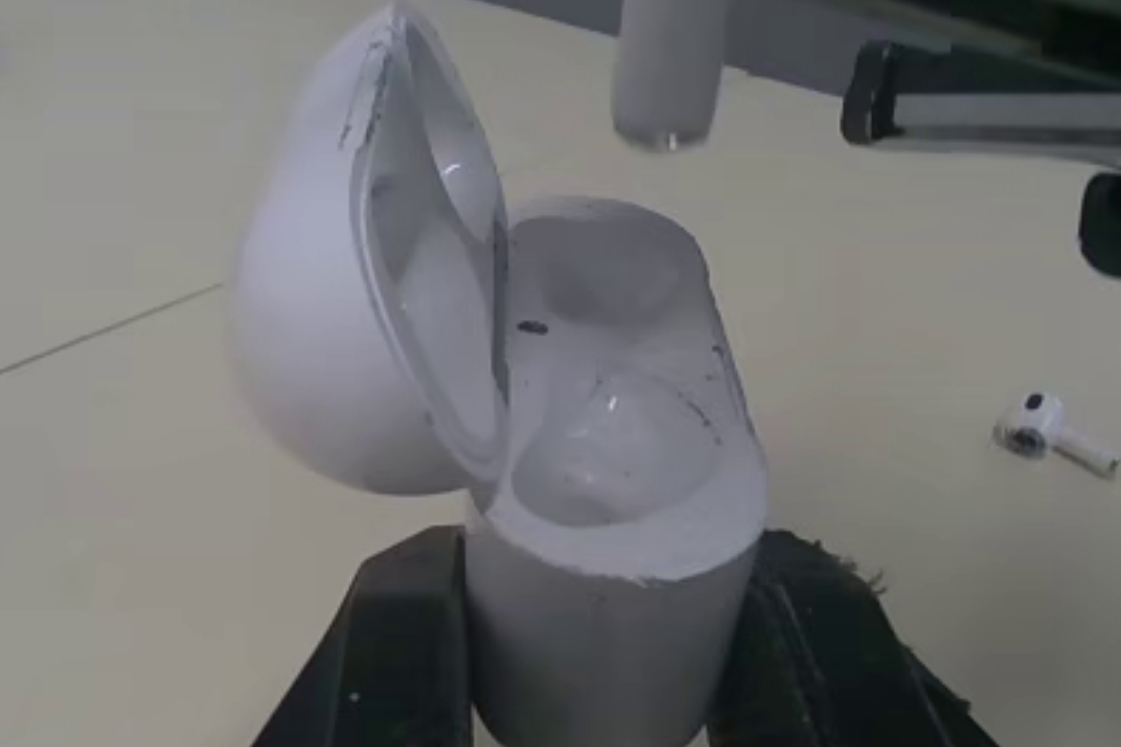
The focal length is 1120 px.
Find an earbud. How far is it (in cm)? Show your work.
Pixel: (1028, 430)
Endpoints: (1009, 412), (1116, 466)
Apparent span = sqrt((1116 - 1009)**2 + (466 - 412)**2) = 120 px
Physical span ~ 2.6 cm
Distance from the camera = focal length * physical span / apparent span = 1120 * 2.6 / 120 = 24.3 cm
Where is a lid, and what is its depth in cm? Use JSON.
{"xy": [367, 336], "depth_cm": 6.2}
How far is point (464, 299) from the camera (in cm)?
7.7
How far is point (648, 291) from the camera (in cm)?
9.0
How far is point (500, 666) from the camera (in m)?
0.080
